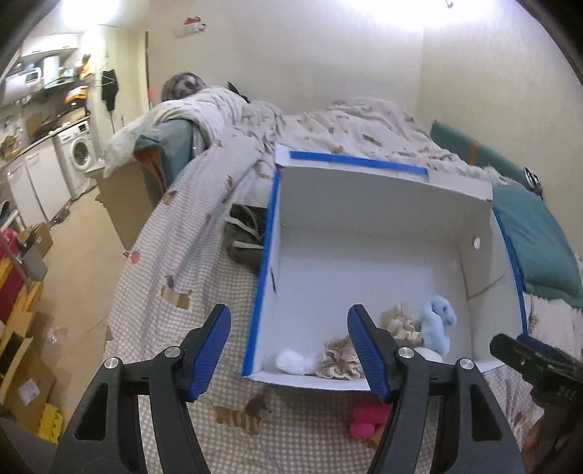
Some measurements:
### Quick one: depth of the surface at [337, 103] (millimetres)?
About 1171 mm

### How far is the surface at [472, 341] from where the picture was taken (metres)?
About 0.248 m

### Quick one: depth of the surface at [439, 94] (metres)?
About 1.088 m

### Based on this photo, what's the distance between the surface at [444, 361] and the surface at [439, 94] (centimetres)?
About 180.2 cm

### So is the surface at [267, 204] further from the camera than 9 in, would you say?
Yes

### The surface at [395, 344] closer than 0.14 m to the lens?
Yes

